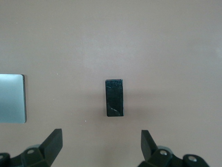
Gripper needs to go left or right to reach the phone at 115,98?
Right.

camera to the phone at 115,98 distance pls
I need it in mm.
Approximately 561 mm.

